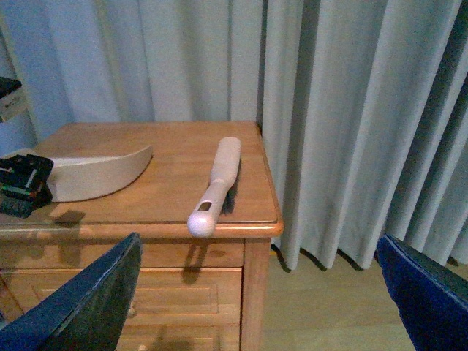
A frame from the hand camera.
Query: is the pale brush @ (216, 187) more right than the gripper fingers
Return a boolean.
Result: False
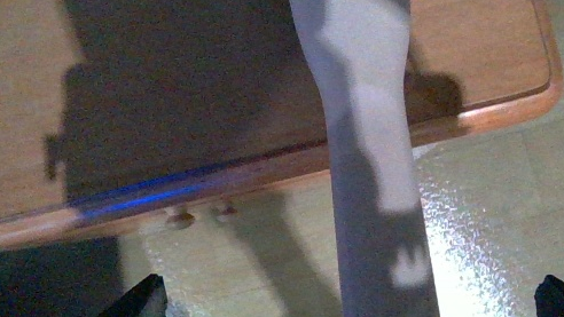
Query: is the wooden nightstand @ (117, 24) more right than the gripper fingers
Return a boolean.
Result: False
